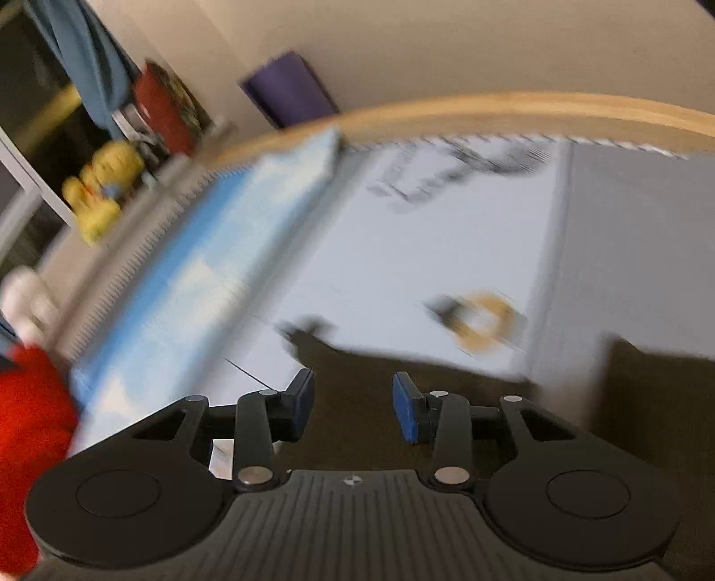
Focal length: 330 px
Give the pixel coordinates of a sky-blue strip. Not visible? Then just say not visible.
201,267

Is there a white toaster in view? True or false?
False

